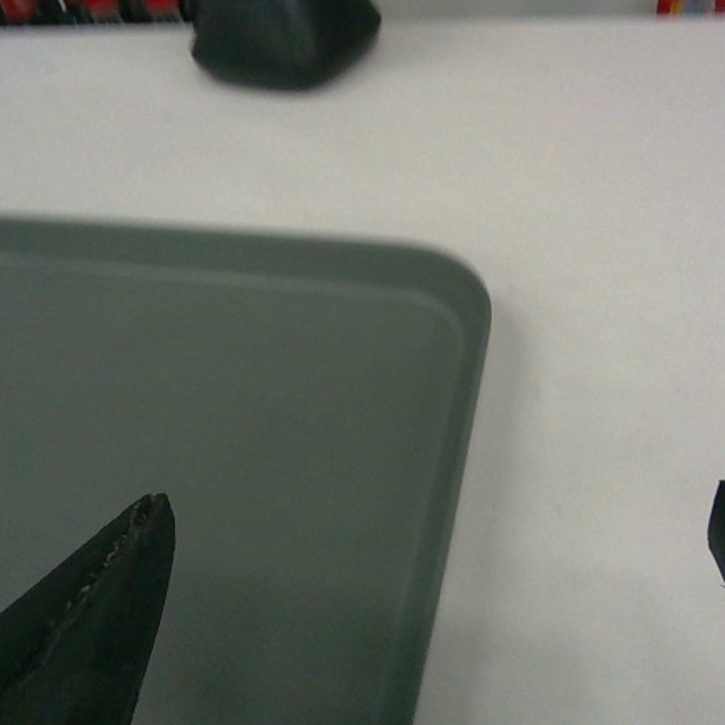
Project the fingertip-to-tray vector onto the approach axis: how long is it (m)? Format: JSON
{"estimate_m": 0.107}
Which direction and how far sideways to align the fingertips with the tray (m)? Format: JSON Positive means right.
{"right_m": -0.063}
